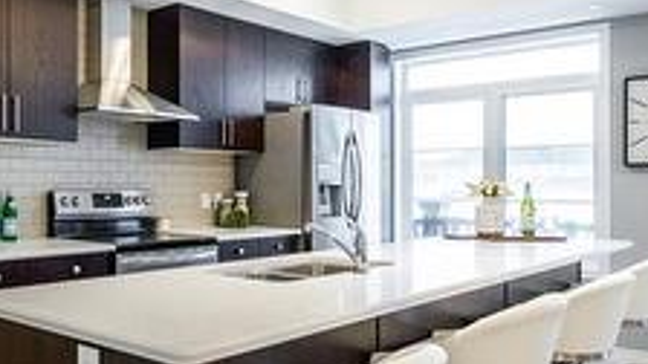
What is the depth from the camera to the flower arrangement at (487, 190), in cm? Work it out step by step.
Edge pixels: (468, 189), (511, 189)
Physical span across the view ≈ 26.5 cm
Span in pixels = 511 - 468 = 43 px
Focal length ≈ 690 px
Distance from the camera = focal length × physical span / span in pixels = 690 × 26.5 / 43 = 425.2 cm
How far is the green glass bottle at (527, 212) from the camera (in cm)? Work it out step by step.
Edge pixels: (528, 180), (528, 238)
Physical span across the view ≈ 34.6 cm
Span in pixels = 238 - 180 = 58 px
Distance from the camera = focal length × physical span / span in pixels = 690 × 34.6 / 58 = 411.6 cm
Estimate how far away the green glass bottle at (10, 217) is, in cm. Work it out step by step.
Edge pixels: (9, 194), (9, 241)
Physical span across the view ≈ 26.0 cm
Span in pixels = 241 - 194 = 47 px
Distance from the camera = focal length × physical span / span in pixels = 690 × 26.0 / 47 = 381.7 cm
